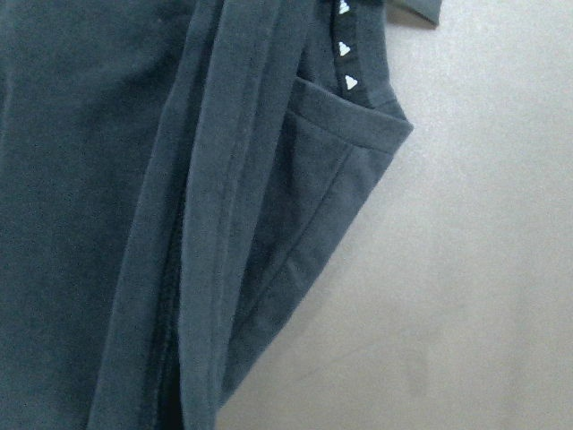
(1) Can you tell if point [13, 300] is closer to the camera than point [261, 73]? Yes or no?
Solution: Yes.
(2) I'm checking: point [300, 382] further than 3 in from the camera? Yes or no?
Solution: Yes.
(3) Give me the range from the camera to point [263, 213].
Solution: 6.6 in.
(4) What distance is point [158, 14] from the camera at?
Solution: 6.7 in.
